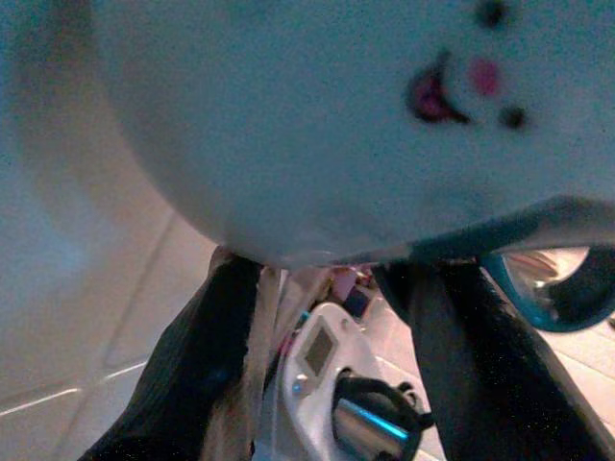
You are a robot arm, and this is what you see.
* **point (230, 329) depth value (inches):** 2.5
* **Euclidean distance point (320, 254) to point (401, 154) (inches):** 0.9
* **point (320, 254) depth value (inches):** 2.8
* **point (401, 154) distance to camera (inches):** 2.3
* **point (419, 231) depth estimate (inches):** 2.4
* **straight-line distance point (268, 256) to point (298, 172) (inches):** 0.8
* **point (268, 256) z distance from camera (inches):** 2.9
